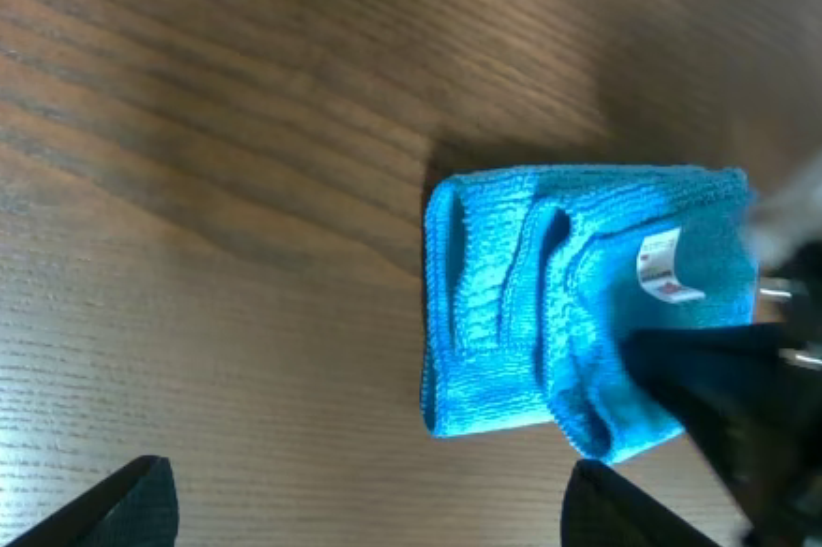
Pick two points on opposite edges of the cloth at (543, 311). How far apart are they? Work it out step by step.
Real span: about 13.6 cm
Edges: (425, 309), (749, 316)
Span in pixels = sqrt((749 - 425)^2 + (316 - 309)^2) = 324 px
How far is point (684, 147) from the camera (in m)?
0.301
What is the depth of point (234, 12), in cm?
20.5
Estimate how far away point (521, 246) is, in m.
0.231
